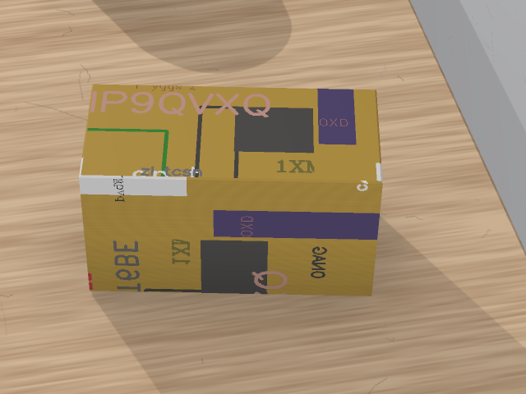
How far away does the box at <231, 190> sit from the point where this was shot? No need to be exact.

25 inches

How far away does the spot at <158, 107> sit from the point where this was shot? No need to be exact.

26 inches

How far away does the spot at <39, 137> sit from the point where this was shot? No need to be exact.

30 inches

